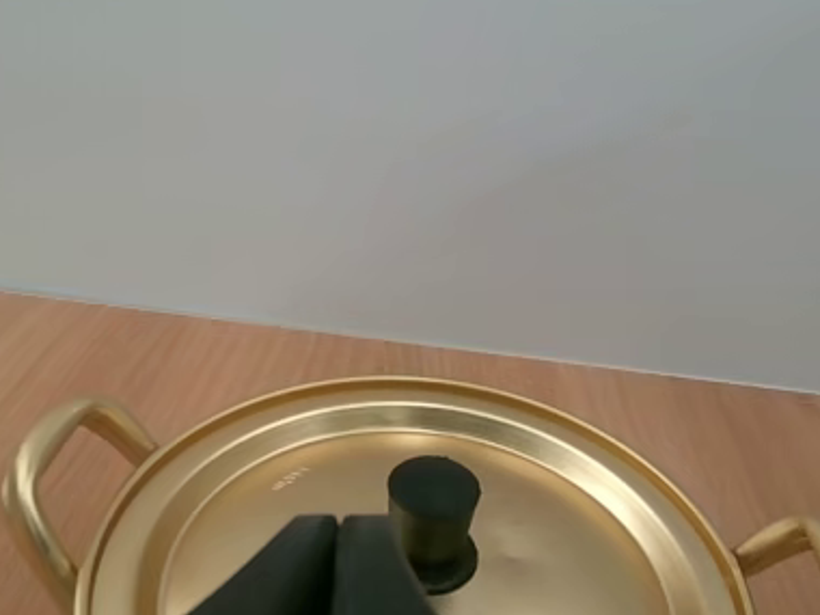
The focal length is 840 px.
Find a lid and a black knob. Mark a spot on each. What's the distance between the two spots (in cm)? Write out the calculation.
Lid: at (603, 607), depth ≈ 20.5 cm
Black knob: at (434, 490), depth ≈ 20.0 cm
Difference in the image plane ≈ 5.1 cm
Depth difference = 20.5 - 20.0 = 0.5 cm
Straight-line distance = sqrt(difference in the image plane^2 + depth difference^2) = sqrt(5.1^2 + 0.5^2) = 5.1 cm
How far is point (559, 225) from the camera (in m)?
0.404
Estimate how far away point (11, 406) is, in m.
0.352
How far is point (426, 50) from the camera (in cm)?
36.1
